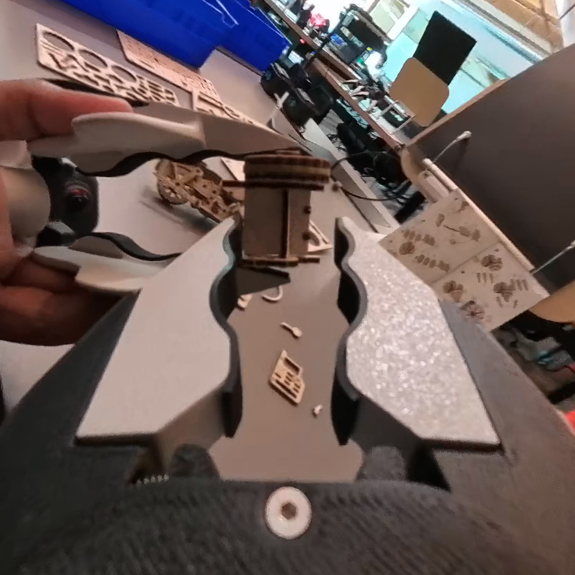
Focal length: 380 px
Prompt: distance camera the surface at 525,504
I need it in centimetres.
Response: 5.7 cm

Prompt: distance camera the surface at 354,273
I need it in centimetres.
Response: 10.2 cm

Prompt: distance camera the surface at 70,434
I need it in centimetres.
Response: 6.6 cm

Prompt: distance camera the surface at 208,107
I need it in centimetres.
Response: 54.8 cm

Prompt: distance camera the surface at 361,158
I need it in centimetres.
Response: 222.6 cm

